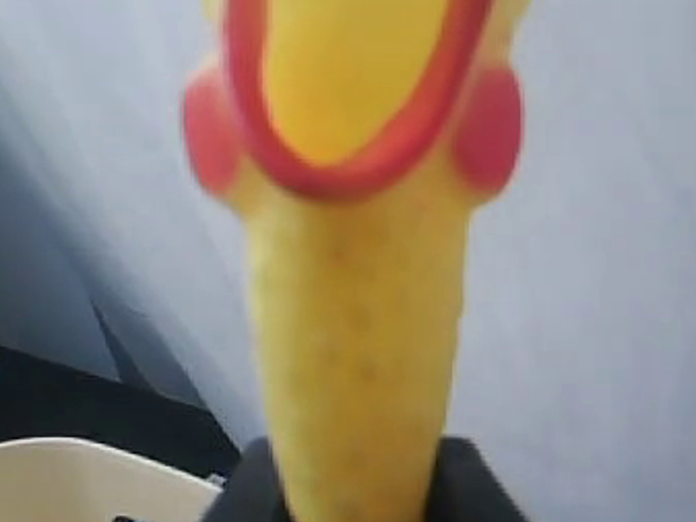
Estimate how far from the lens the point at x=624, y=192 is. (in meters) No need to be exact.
0.38 meters
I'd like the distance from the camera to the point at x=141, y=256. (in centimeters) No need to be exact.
65 centimeters
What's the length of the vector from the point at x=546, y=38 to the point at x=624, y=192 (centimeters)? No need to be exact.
7 centimeters
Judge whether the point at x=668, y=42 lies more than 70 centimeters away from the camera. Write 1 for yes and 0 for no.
0
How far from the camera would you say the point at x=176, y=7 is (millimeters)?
495 millimeters
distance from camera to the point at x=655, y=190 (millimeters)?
373 millimeters
